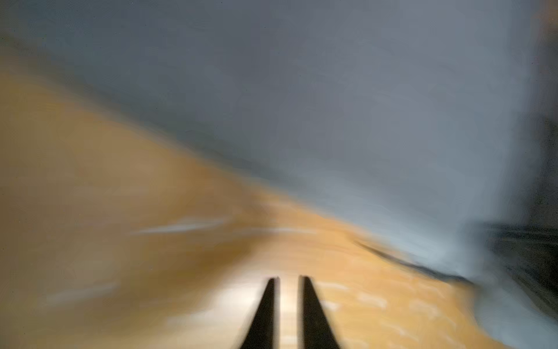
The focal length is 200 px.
(1) So how far away from us is the spot at pixel (105,39) in this picture?
Solution: 77 millimeters.
(2) Depth of the spot at pixel (96,135) from the viewer?
Solution: 79 millimeters.
(3) depth from camera for the spot at pixel (144,312)
Solution: 92 millimeters.
(4) Which is at a greater distance from the camera, the spot at pixel (165,164) or the spot at pixel (362,252)?
Solution: The spot at pixel (362,252).
